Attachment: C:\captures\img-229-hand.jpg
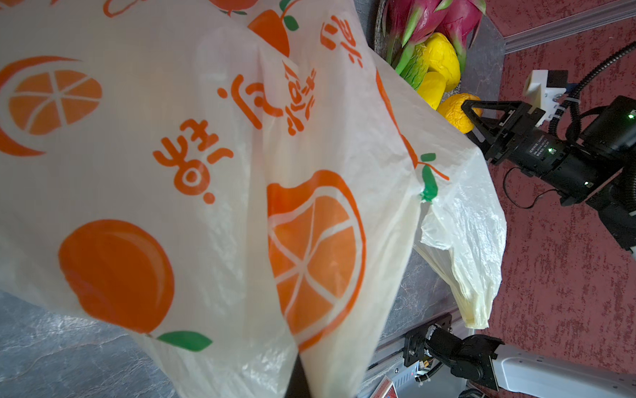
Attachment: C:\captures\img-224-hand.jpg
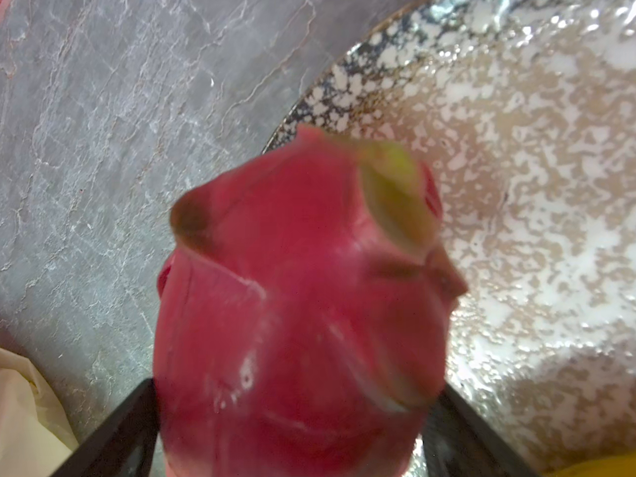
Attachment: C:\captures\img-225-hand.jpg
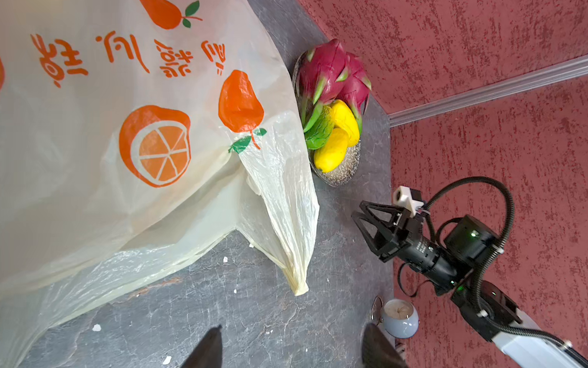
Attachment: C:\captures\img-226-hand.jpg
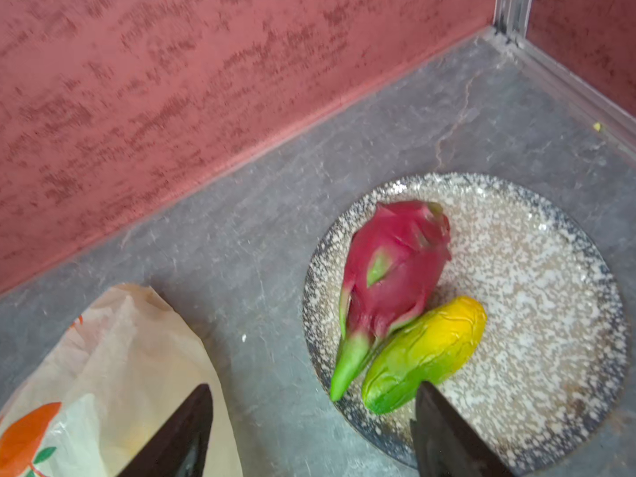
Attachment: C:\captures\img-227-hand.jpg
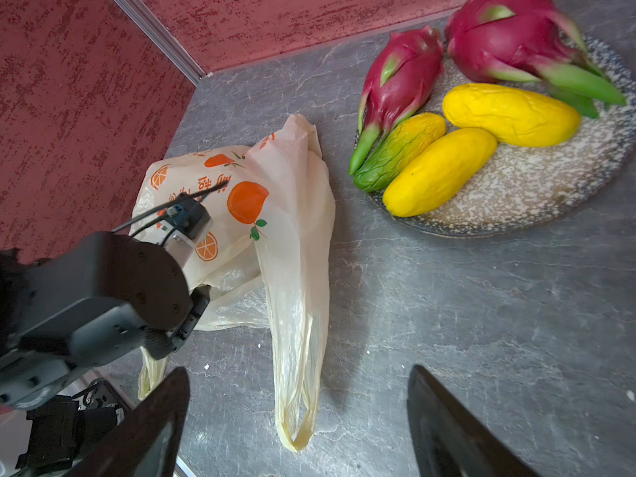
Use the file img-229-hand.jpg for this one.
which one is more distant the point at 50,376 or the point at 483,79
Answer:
The more distant is the point at 483,79.
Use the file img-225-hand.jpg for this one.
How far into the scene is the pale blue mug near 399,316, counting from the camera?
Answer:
Approximately 625 mm.
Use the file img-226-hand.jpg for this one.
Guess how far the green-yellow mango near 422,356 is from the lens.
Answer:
It's 247 mm away.
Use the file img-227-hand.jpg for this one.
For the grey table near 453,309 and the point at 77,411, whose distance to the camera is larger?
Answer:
The more distant is the point at 77,411.
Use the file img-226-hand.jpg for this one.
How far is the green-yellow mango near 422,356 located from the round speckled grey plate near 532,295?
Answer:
The distance is about 119 mm.
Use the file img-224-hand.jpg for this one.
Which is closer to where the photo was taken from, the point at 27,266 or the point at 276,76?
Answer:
Going with the point at 276,76.
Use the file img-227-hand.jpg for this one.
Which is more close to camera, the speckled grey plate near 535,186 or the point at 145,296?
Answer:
The point at 145,296.
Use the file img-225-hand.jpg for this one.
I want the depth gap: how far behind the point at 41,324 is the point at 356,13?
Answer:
402 mm.
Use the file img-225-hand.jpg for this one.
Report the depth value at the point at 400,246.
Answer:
The point at 400,246 sits about 434 mm away.
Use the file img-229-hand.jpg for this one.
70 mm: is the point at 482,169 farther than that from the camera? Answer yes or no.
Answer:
Yes.
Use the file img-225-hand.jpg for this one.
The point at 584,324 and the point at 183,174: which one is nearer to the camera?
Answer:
That would be the point at 183,174.
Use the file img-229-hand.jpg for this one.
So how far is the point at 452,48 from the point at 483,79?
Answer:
It comes to 300 mm.
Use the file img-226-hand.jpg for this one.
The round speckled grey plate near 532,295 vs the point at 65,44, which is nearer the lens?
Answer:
Pretty sure it's the round speckled grey plate near 532,295.
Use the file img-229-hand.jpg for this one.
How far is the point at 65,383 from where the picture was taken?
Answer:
Maybe 207 mm.
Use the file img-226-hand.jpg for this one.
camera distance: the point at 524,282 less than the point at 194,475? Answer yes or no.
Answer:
No.
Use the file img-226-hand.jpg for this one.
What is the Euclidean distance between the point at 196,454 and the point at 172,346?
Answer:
Straight line: 272 mm.
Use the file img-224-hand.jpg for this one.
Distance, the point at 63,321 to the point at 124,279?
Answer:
Best guess: 82 mm.
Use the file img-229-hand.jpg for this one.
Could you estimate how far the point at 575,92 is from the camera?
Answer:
Approximately 347 mm.
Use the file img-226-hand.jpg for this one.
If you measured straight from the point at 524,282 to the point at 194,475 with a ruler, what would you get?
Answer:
Around 301 mm, point to point.
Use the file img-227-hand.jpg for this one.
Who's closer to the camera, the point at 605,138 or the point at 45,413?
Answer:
The point at 605,138 is closest.
